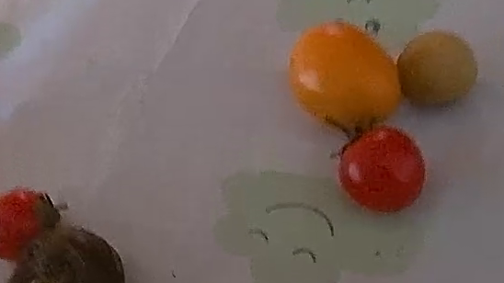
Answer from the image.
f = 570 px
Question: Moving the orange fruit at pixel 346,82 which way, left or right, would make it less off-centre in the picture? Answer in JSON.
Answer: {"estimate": "left"}

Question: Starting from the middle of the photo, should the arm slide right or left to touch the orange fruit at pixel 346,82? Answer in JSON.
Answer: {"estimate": "right"}

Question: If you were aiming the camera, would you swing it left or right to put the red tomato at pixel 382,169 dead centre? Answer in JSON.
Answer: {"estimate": "right"}

